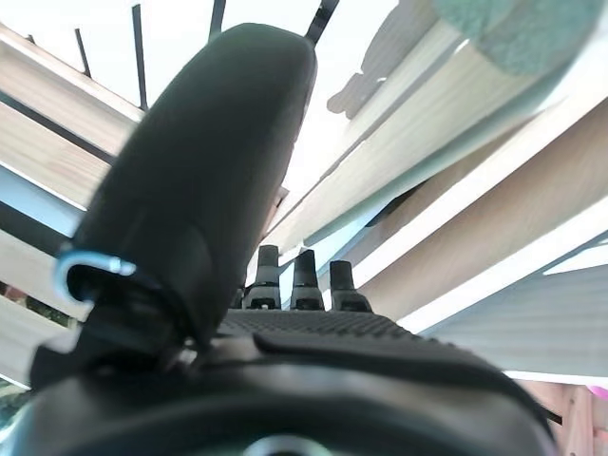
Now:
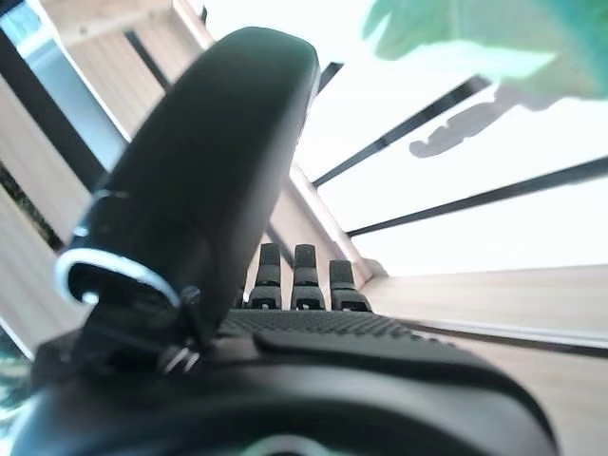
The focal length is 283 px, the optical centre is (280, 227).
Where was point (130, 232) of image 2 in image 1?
on the gripper
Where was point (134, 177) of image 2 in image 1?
on the gripper
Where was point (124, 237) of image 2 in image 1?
on the gripper
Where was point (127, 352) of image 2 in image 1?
on the gripper
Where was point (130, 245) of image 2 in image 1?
on the gripper
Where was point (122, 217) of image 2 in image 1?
on the gripper
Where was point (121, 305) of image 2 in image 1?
on the gripper
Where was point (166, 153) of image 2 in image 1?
on the gripper
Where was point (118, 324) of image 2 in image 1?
on the gripper
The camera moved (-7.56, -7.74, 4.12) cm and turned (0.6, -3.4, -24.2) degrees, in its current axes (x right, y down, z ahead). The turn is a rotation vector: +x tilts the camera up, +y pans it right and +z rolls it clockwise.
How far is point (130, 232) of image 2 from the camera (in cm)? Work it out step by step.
Match in image 1: it moves with the camera, so can't triangulate
Estimated depth ~ 5.1 cm
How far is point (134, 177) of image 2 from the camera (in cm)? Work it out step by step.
Match in image 1: it moves with the camera, so can't triangulate
Estimated depth ~ 5.6 cm
